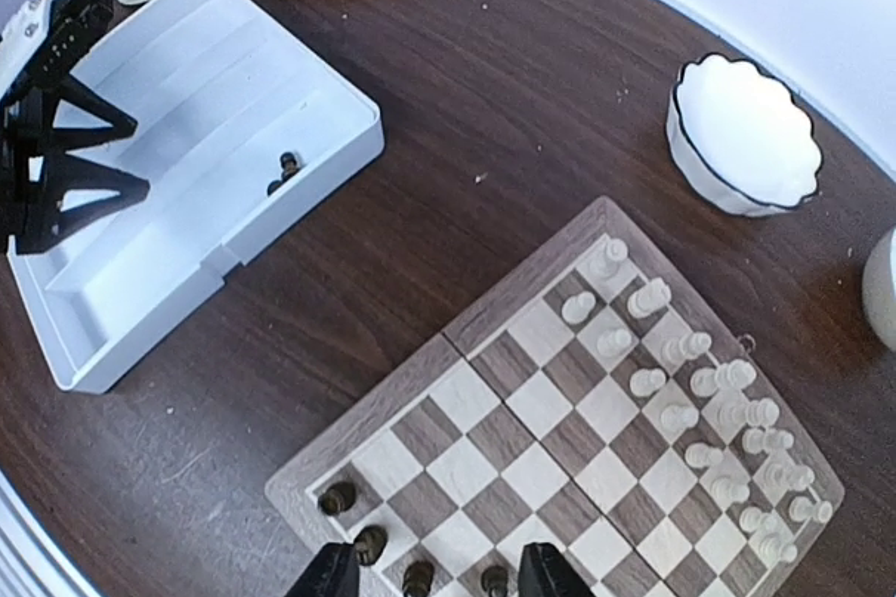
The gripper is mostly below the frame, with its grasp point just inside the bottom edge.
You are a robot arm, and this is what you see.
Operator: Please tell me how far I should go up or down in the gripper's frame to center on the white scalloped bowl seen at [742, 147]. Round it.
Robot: Move 7 cm up.
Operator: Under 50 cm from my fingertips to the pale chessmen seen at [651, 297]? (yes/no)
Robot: yes
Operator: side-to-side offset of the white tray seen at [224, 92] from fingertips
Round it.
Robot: About 17 cm to the left.
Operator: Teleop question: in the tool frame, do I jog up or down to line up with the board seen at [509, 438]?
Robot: Shift down.
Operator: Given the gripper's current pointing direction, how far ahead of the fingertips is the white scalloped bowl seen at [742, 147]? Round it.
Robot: Approx. 31 cm.
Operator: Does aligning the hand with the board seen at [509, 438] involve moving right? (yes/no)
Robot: yes
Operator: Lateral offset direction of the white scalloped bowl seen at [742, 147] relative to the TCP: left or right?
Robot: Right for the white scalloped bowl seen at [742, 147].
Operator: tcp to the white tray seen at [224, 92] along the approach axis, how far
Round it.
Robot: 34 cm ahead.
